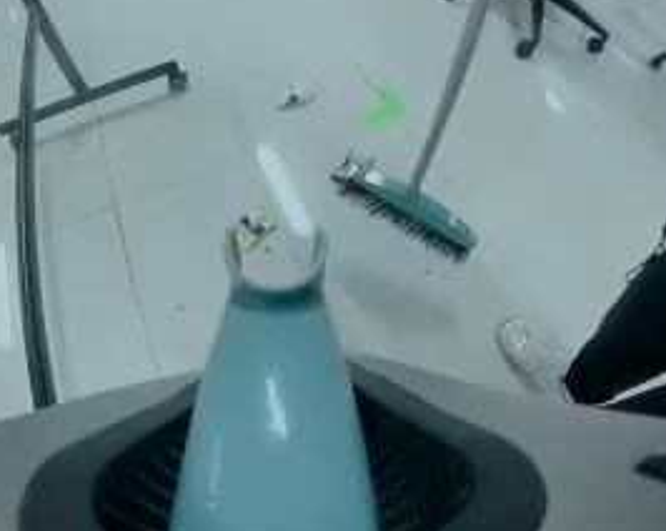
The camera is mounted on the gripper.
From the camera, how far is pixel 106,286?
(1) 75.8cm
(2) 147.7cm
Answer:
1
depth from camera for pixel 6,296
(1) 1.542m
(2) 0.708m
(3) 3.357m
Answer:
2
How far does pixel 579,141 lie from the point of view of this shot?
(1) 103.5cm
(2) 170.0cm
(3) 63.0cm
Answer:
1
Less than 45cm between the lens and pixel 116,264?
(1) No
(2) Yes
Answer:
1
